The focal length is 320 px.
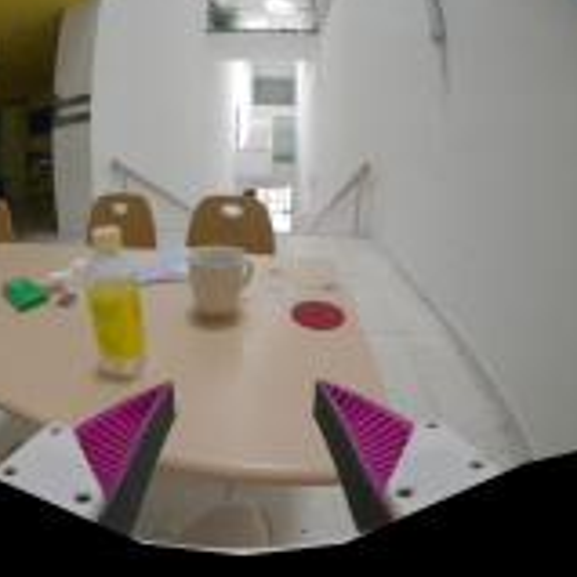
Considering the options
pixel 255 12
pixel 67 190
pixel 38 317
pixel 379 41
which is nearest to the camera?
pixel 38 317

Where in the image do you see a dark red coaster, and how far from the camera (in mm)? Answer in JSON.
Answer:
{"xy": [317, 321], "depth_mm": 511}

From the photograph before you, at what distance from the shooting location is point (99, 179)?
3.154 m

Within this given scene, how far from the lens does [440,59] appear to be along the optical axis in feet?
5.420

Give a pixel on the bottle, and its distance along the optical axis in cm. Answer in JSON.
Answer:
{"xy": [114, 313], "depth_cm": 30.7}

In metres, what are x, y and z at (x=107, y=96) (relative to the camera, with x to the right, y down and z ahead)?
(-2.114, -2.317, 2.835)

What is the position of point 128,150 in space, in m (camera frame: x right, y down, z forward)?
(-2.121, -1.867, 3.618)

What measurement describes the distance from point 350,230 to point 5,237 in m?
4.167

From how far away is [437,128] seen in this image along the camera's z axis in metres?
2.002

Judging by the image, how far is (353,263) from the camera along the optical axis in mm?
3277

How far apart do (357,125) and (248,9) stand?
4999 millimetres

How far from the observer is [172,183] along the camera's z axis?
5141mm

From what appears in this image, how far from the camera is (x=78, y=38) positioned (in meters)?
2.145

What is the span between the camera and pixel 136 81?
3.315 metres

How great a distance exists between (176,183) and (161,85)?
184.9 centimetres

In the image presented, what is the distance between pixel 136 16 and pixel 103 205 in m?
3.817

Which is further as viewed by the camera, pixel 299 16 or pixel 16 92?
pixel 299 16

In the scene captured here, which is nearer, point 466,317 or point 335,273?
point 335,273

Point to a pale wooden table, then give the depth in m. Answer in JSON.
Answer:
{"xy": [201, 371], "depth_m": 0.372}

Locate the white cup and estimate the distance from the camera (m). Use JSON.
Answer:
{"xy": [219, 284], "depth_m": 0.455}

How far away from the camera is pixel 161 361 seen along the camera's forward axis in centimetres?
37.7
